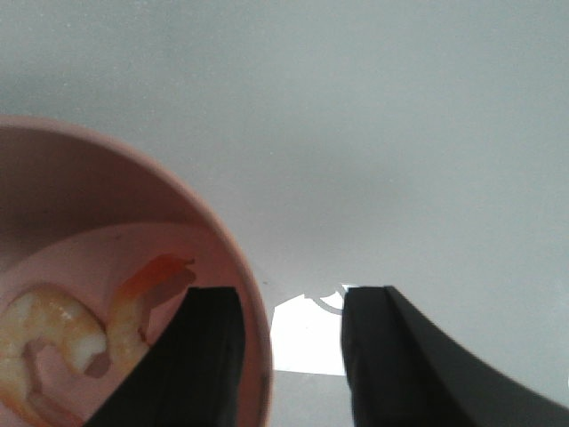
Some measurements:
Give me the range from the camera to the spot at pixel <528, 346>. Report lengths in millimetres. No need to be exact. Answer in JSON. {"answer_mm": 195}
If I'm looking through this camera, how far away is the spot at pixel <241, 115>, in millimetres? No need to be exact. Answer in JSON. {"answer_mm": 176}
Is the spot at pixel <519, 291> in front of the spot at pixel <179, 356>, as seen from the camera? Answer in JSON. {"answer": false}
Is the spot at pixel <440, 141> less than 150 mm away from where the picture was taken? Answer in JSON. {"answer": false}
